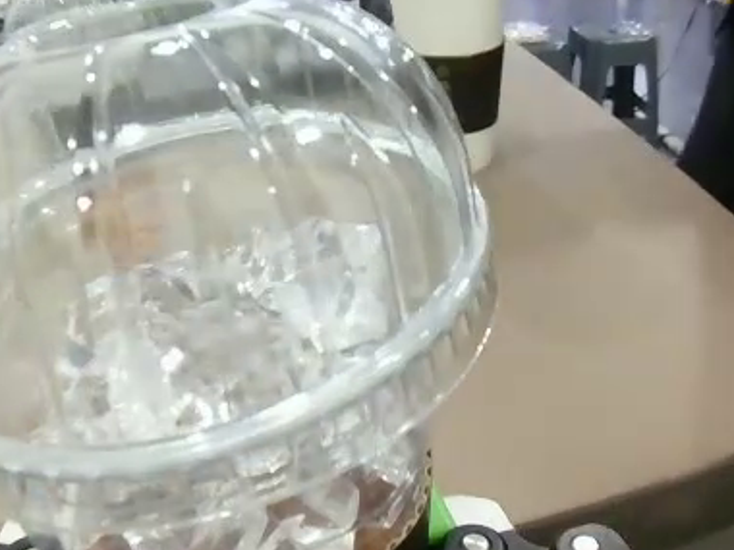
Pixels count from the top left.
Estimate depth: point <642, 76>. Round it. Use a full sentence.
The distance between the lens and point <642, 76> is 91 inches.
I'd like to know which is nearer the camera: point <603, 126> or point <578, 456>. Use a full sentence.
Of point <603, 126> and point <578, 456>, the lower depth value goes to point <578, 456>.
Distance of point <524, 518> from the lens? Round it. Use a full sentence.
Point <524, 518> lies at roughly 10 inches from the camera.
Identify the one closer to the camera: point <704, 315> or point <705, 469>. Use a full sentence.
Looking at point <704, 315> and point <705, 469>, the camera sits closer to point <705, 469>.
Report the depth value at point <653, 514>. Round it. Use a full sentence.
The distance between the lens and point <653, 514> is 9 inches.
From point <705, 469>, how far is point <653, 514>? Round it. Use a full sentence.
The segment joining point <705, 469> and point <653, 514> has a length of 1 inch.
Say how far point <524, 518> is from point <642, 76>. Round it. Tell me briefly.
Straight-line distance, point <524, 518> to point <642, 76>: 94 inches.
